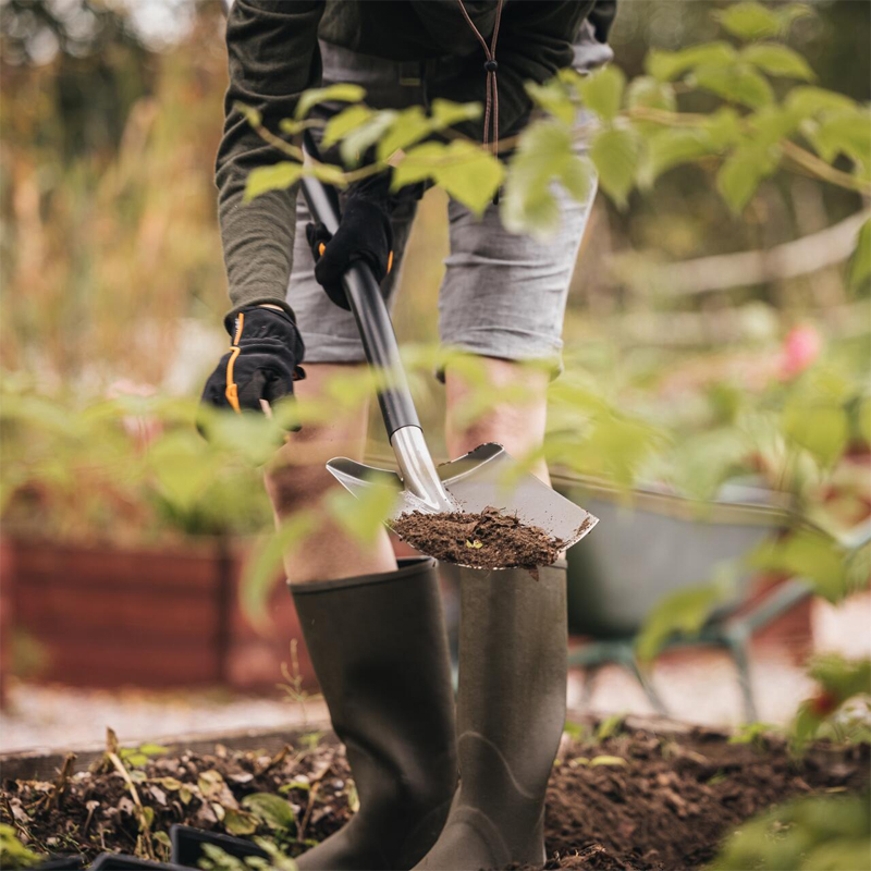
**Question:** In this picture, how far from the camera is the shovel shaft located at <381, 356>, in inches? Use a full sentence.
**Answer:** Along the camera's viewing axis, the shovel shaft located at <381, 356> is 70.9 inches out.

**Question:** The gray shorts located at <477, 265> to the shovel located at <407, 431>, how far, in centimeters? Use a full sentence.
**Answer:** The vector from the gray shorts located at <477, 265> to the shovel located at <407, 431> has a length of 25.2 centimeters.

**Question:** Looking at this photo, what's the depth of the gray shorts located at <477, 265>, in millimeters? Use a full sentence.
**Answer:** From where the picture was taken, the gray shorts located at <477, 265> is about 1946 millimeters away.

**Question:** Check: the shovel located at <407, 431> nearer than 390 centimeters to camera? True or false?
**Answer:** true

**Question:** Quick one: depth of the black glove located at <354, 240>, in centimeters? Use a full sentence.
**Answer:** The black glove located at <354, 240> appears at a camera distance of 185.8 centimeters.

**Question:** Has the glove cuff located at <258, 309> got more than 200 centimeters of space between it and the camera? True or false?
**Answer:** false

